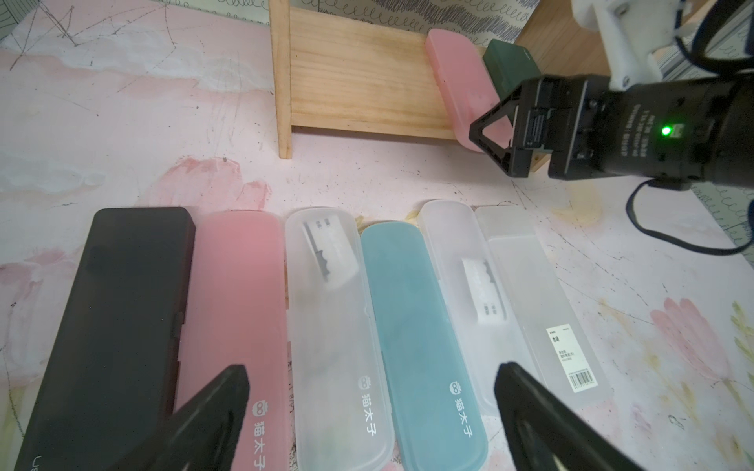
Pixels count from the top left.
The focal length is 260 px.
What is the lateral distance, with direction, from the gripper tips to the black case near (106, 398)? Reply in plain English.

The arm's lateral step to align the jaws with the black case near (106, 398) is 17.7 cm to the left.

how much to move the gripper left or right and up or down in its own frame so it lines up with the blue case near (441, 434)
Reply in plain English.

The sideways and vertical offset from the gripper's axis to the blue case near (441, 434) is 5.6 cm to the right and 14.8 cm down.

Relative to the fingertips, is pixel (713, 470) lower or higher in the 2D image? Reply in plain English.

In the 2D image, pixel (713, 470) appears lower than the fingertips.

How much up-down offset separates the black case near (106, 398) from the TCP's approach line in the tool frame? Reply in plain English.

The TCP, moving up or down in the tool frame to center on the black case near (106, 398), needs to go 8.5 cm down.

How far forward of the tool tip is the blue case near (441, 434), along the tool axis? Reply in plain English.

The gripper's remaining advance to be level with the blue case near (441, 434) is 5.9 cm.

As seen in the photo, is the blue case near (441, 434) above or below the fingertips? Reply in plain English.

In the photo, the blue case near (441, 434) is below the fingertips.

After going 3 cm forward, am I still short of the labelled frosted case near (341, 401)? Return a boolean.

True

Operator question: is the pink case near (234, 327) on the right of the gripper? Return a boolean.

False

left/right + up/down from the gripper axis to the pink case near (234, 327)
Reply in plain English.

The sideways and vertical offset from the gripper's axis to the pink case near (234, 327) is 11.1 cm to the left and 7.5 cm down.

